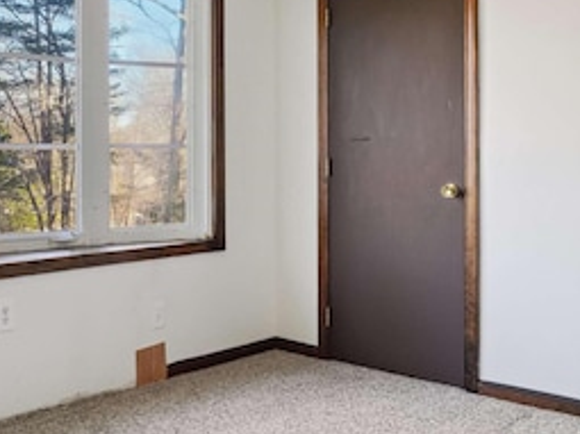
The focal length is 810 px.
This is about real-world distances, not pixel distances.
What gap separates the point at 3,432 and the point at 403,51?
2.38 metres

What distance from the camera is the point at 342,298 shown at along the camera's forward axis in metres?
4.19

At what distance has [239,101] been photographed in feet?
13.7

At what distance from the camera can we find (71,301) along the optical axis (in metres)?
3.41

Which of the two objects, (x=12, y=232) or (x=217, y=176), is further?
(x=217, y=176)

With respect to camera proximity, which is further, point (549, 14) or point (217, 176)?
point (217, 176)

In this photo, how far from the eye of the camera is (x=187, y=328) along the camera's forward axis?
13.0ft

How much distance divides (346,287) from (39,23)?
1967 mm

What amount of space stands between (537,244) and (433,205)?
1.69 feet

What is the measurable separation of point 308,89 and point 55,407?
1.99m

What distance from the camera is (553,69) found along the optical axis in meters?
3.37

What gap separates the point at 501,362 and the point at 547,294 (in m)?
0.37

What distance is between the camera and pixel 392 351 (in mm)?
3996

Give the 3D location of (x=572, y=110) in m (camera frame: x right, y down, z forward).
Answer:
(1.15, -0.44, 3.34)

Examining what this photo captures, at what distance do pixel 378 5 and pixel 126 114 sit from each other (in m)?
1.34

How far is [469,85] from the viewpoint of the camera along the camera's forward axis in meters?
3.60

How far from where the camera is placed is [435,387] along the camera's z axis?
12.4 ft

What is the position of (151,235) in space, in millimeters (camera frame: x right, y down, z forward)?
(-675, 82, 3921)

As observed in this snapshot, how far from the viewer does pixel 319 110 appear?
13.7ft

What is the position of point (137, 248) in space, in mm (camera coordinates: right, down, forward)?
(-696, 139, 3688)
